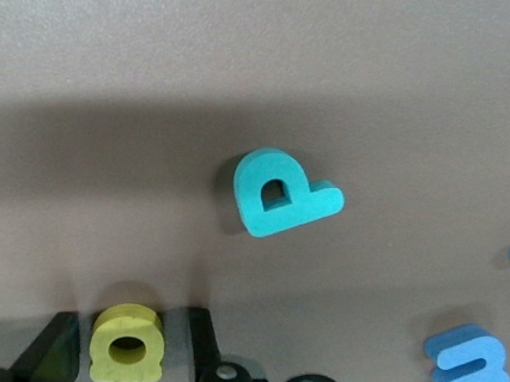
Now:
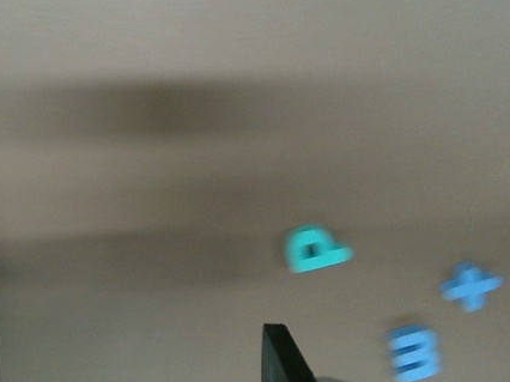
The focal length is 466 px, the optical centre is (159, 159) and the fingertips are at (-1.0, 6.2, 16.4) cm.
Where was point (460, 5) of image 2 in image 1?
out of view
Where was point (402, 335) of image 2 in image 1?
[453, 345]
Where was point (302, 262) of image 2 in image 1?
[259, 216]
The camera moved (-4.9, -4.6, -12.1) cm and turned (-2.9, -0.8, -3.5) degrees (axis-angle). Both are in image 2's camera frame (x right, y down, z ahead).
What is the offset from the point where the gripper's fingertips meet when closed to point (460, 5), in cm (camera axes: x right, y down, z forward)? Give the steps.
Match in image 1: out of view, so can't triangulate
Depth by eye: about 22.9 cm
Right of the camera: about 15.0 cm
Down from the camera: about -7.7 cm
From the fingertips = (right, down, depth) - fingertips = (15.0, -7.7, 22.9) - (-1.0, 6.2, 16.4) = (16.0, -13.9, 6.5) cm
Would closing now pinch that exact spot? no
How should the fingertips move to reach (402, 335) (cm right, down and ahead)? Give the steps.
Match in image 1: (453, 345)
Lens distortion: small
With the camera's turn undone = (453, 345) rotated by (2.9, 0.8, 3.5) degrees = (445, 337)
Parallax in x = 445 - 402 = 43 px
Pixels from centre = 445 - 159 = 286 px
Depth = (focal length * move right - pixels from centre * move ahead) / parallax = (466 * (-4.9) - 286 * (-12.1)) / 43 = (-2283.4 - (-3460.6)) / 43 = 1177.2 / 43 = 27.4 cm
Right of the camera: about 14.5 cm
Down from the camera: about 10.5 cm
From the fingertips = (right, down, depth) - fingertips = (14.5, 10.5, 27.4) - (-1.0, 6.2, 16.4) = (15.5, 4.3, 11.0) cm
Would closing now pinch that exact spot? no
